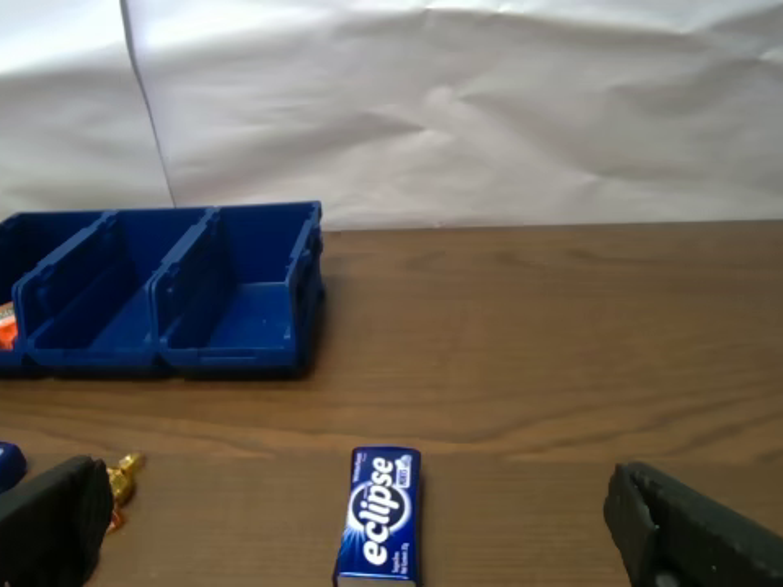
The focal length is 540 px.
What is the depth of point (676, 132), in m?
0.539
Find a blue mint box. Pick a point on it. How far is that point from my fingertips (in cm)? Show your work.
Where the fingertips would meet: at (365, 462), depth: about 9.9 cm
Blue mint box: at (379, 551), depth: about 23.4 cm
Forward = object depth - fingertip depth = 23.4 - 9.9 = 13.5 cm
Right of the fingertips: about 0.6 cm
Down from the fingertips: about 8.1 cm
Straight-line distance = sqrt(forward^2 + right^2 + down^2) = sqrt(13.5^2 + 0.6^2 + 8.1^2) = 15.8 cm
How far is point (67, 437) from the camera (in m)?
0.355
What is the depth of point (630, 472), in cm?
9.4
